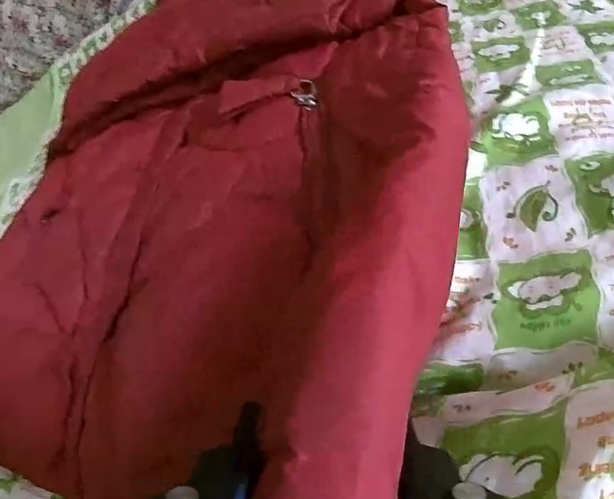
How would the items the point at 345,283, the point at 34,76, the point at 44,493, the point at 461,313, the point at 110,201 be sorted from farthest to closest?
the point at 34,76 → the point at 110,201 → the point at 44,493 → the point at 461,313 → the point at 345,283

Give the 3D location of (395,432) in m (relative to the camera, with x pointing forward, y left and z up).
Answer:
(0.088, -0.020, -0.040)

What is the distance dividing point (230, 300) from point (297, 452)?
12.9 centimetres

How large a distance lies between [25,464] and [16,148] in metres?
0.752

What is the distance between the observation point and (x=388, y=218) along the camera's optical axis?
120 millimetres

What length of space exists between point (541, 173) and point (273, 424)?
0.160 meters

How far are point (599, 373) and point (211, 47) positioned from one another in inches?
14.08

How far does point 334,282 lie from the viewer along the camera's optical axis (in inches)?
4.24

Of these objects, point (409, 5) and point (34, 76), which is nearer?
point (409, 5)

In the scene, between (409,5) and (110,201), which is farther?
(110,201)

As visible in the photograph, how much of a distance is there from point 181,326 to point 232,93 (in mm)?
174

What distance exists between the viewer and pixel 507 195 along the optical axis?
0.179 m

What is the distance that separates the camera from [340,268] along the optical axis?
111 millimetres

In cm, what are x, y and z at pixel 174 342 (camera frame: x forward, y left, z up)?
(20.8, 6.7, -4.5)

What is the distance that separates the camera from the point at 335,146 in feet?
0.715

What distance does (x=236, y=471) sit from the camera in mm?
83

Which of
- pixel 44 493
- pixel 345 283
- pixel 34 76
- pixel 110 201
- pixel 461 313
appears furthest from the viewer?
pixel 34 76

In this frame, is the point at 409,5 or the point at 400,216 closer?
the point at 400,216

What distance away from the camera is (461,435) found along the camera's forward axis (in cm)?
11.5

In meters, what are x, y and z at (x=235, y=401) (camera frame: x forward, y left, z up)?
(0.177, 0.031, -0.065)

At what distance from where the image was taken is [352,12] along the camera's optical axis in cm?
30.0

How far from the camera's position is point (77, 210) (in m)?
0.353

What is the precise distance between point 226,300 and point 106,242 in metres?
0.157
